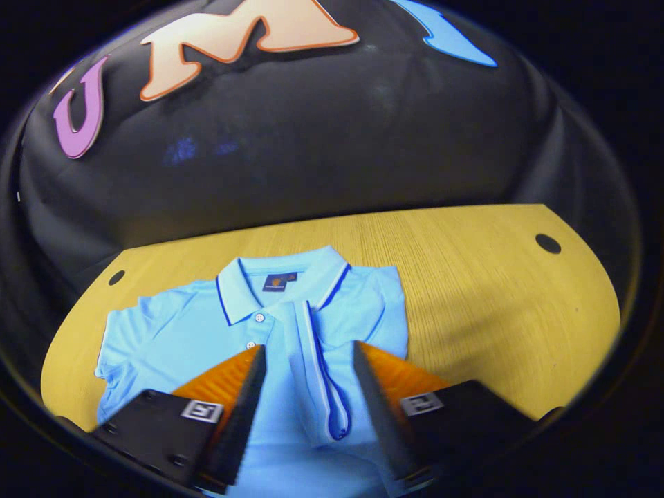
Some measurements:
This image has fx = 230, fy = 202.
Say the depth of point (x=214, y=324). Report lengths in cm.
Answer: 20.4
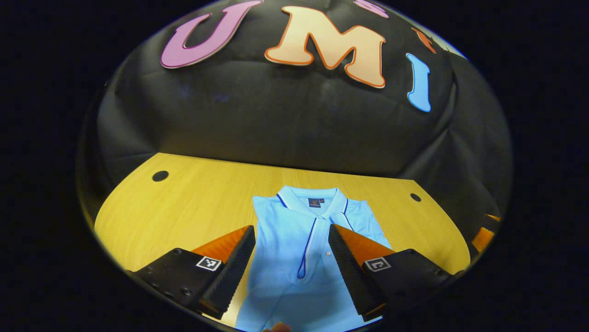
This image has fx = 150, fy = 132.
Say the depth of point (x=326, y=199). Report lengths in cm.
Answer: 32.0
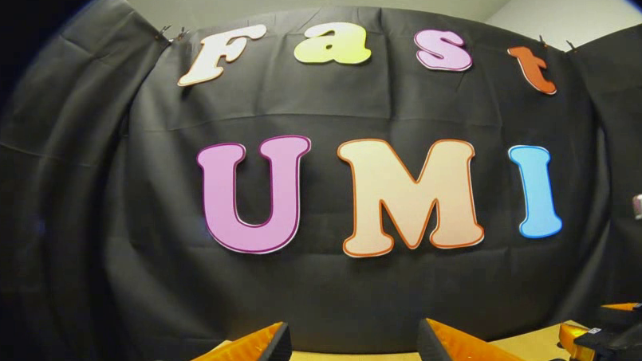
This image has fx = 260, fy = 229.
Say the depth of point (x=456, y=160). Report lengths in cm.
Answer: 54.7
